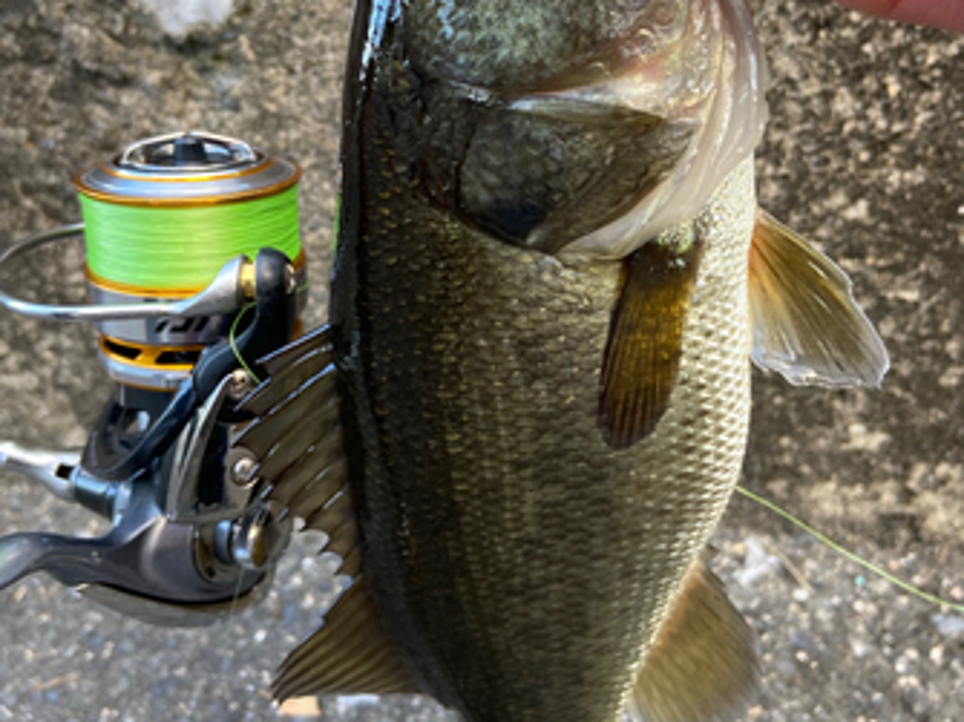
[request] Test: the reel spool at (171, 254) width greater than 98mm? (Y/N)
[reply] N.
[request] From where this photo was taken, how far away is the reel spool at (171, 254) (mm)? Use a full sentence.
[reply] Relative to the camera, the reel spool at (171, 254) sits at a depth of 253mm.
